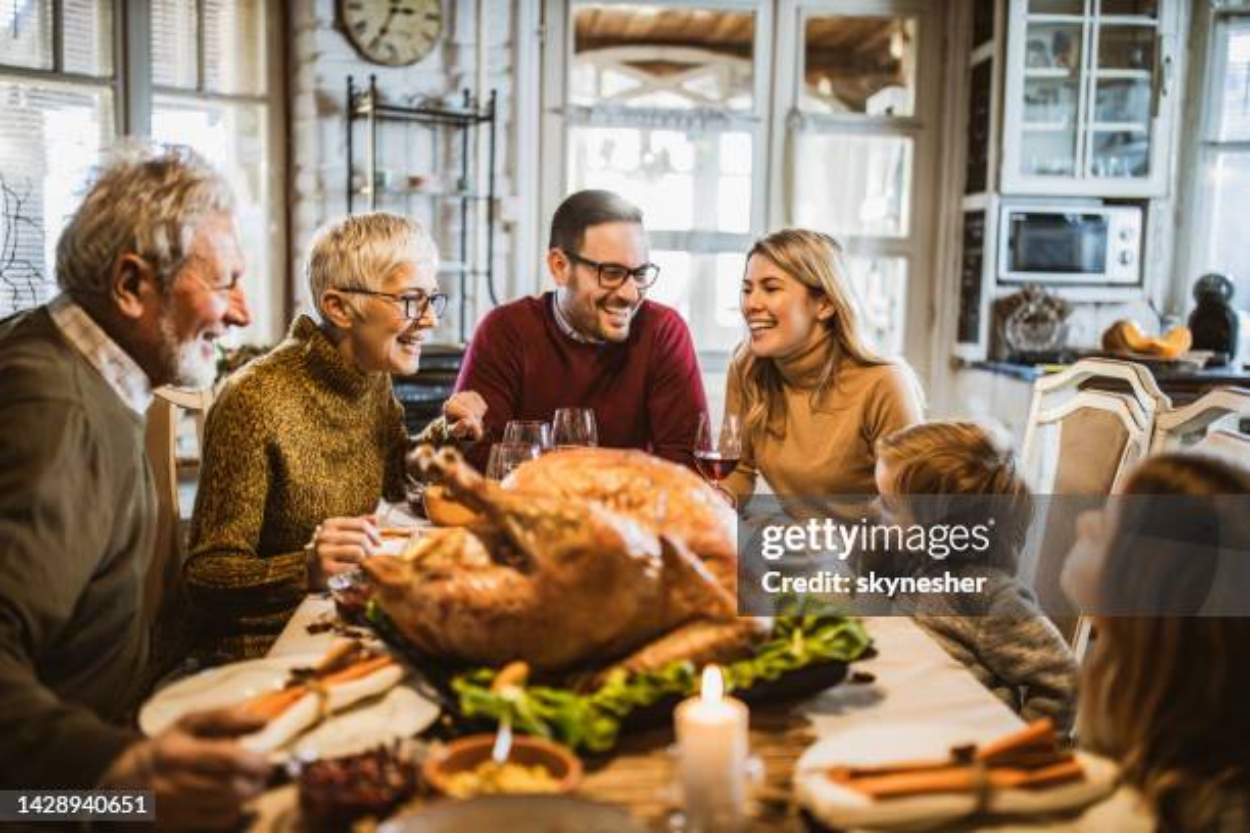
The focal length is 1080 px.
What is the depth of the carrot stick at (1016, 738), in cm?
97.3
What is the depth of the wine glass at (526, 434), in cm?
189.5
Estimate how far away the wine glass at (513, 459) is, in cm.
177.6
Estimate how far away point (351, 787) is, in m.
0.93
